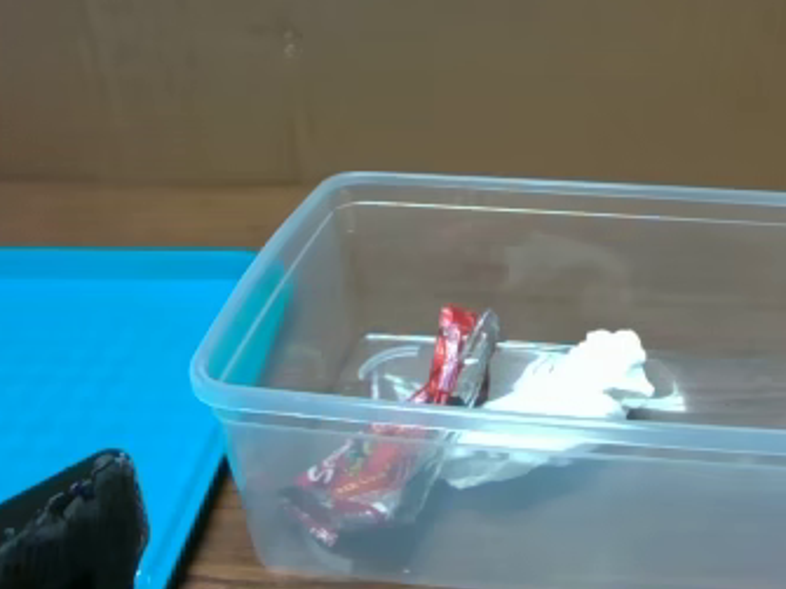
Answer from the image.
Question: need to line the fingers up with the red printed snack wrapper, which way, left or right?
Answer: left

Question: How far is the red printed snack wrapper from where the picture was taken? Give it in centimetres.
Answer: around 27.1 cm

